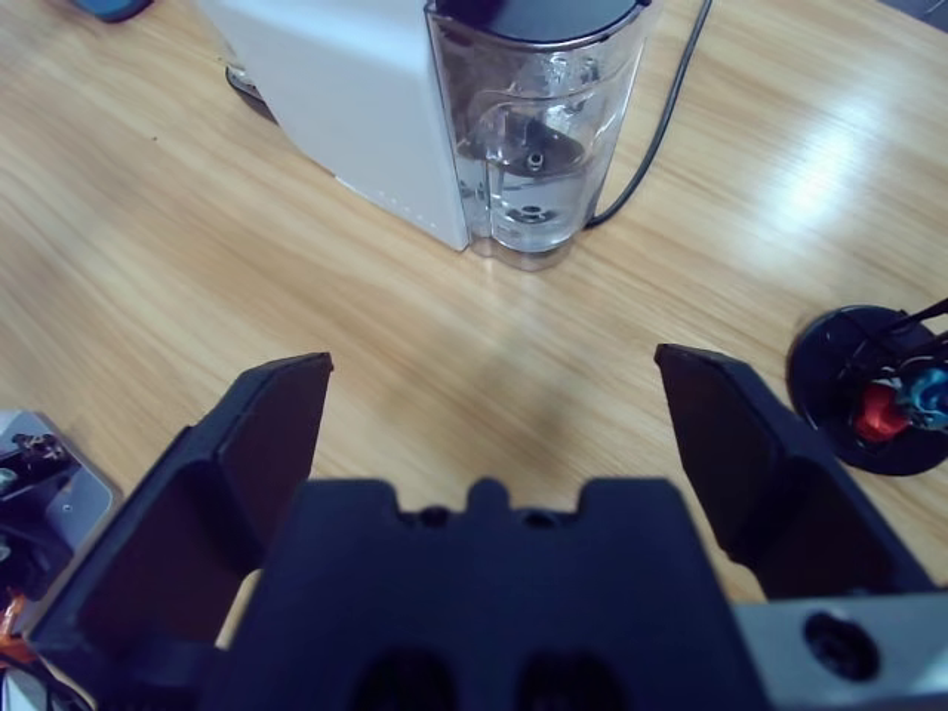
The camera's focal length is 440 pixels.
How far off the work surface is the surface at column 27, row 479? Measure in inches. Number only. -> 1.3
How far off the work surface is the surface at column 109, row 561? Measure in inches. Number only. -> 8.9
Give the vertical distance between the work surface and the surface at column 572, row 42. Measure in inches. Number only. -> 6.6
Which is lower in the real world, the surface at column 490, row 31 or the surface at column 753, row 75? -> surface at column 753, row 75
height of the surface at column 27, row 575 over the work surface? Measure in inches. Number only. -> 0.9
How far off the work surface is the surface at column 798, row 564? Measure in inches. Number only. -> 7.9
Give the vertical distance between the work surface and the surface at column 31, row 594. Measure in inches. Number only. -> 0.9
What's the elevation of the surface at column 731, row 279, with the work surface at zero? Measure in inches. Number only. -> 0.0
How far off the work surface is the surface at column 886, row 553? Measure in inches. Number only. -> 8.6
